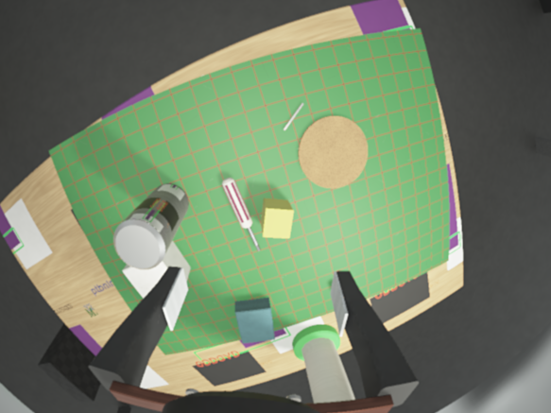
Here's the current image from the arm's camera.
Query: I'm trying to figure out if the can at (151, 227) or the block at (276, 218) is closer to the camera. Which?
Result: The can.
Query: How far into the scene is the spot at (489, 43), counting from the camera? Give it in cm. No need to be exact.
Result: Around 117 cm.
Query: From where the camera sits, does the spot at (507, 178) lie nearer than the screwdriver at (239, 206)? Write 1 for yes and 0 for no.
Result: 0
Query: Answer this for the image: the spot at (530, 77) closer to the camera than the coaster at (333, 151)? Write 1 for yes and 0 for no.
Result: 0
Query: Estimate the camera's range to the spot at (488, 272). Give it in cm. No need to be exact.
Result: Around 181 cm.
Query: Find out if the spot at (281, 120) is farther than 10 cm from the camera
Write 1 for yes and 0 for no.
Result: 1
